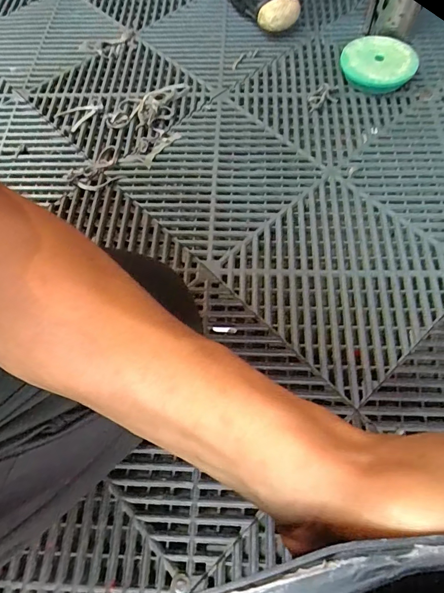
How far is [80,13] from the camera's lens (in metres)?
0.69

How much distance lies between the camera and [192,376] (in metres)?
0.18

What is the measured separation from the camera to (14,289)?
0.20 meters

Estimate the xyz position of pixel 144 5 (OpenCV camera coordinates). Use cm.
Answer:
(-14.2, -52.9, 74.0)

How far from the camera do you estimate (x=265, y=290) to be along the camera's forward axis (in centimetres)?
42.6

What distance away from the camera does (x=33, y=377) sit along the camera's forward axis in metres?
0.21

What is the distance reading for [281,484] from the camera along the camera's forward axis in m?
0.16

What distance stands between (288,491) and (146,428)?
0.239 feet

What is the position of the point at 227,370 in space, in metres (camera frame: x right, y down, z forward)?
(0.002, 0.033, 0.181)

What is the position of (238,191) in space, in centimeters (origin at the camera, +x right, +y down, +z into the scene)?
(2.0, -12.5, 48.4)

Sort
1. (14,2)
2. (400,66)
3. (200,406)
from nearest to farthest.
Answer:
(200,406)
(400,66)
(14,2)

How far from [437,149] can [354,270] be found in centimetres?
20.7

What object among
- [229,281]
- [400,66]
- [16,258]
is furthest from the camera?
[400,66]

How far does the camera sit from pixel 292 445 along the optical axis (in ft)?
0.52

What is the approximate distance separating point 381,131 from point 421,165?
70 millimetres

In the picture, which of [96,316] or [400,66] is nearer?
[96,316]

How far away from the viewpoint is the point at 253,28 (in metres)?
0.64

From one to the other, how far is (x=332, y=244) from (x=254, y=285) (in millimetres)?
103

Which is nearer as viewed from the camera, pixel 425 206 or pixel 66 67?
pixel 425 206

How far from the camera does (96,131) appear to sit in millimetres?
549

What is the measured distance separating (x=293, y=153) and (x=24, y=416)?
414mm

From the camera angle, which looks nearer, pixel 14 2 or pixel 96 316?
pixel 96 316

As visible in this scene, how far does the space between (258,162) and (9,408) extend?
0.39 meters
